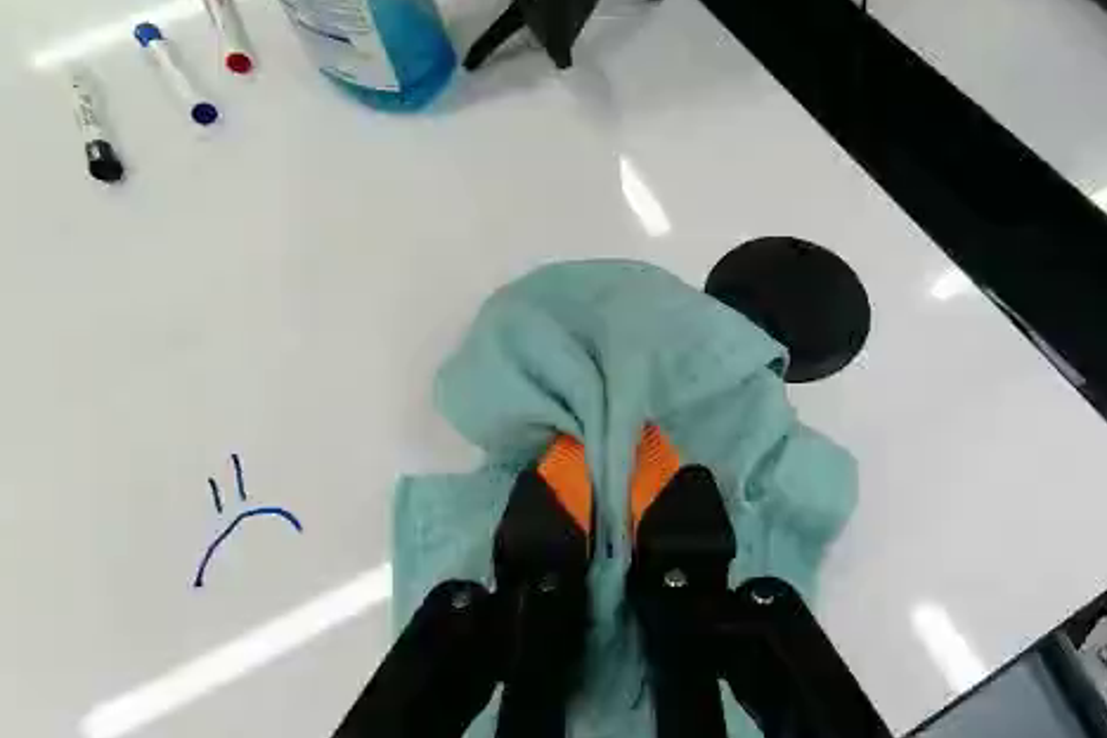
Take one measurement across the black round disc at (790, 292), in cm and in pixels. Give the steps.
Actual size ≈ 8.5 cm
Endpoints: (748, 245), (850, 359)
Size in the image = sqrt((850 - 748)^2 + (359 - 245)^2) = 153 px
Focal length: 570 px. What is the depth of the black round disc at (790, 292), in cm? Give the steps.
Distance from the camera = focal length * actual size / size in the image = 570 * 8.5 / 153 = 31.7 cm
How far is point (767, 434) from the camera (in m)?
0.195
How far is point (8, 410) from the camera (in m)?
0.310
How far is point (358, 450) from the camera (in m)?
0.291
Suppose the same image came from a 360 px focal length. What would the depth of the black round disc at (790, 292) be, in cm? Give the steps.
Distance from the camera = focal length * actual size / size in the image = 360 * 8.5 / 153 = 20.0 cm
